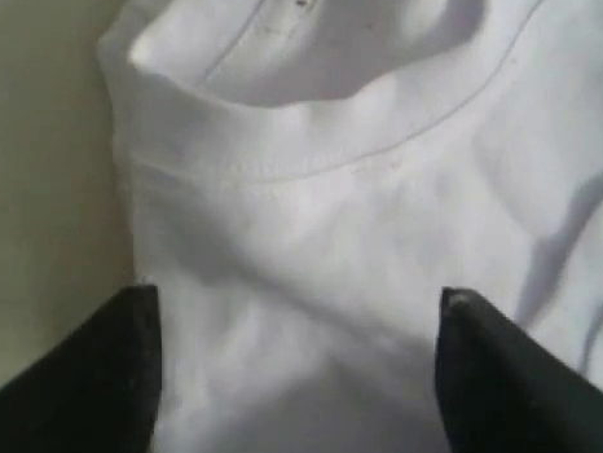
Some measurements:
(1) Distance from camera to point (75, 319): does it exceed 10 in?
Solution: nope
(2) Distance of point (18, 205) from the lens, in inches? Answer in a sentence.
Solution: The estimated depth of point (18, 205) from the camera is 5.4 in.
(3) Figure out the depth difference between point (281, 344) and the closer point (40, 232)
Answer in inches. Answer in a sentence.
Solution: Relative to the camera, point (281, 344) is deeper than point (40, 232) by 0.9 in.
